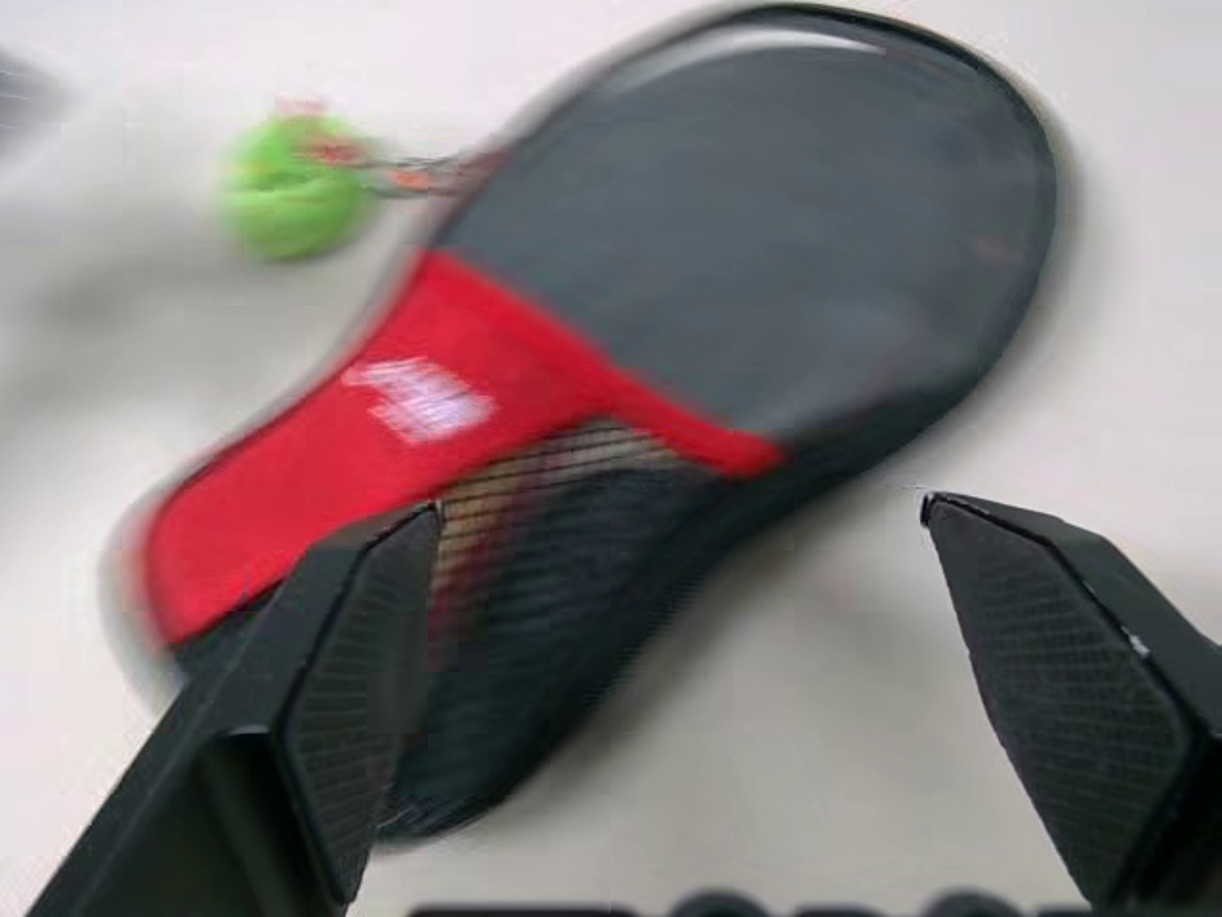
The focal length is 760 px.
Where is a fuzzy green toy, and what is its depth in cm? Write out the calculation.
Pixel: (294, 201)
Edges: (222, 206), (351, 168)
Size in the image = √((351 - 222)² + (206 - 168)²) = 134 px
Actual size ≈ 4.7 cm
Depth = focal length × actual size / size in the image = 760 × 4.7 / 134 = 26.7 cm
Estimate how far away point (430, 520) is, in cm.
10.0
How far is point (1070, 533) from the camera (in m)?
0.08
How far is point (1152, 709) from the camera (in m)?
0.06
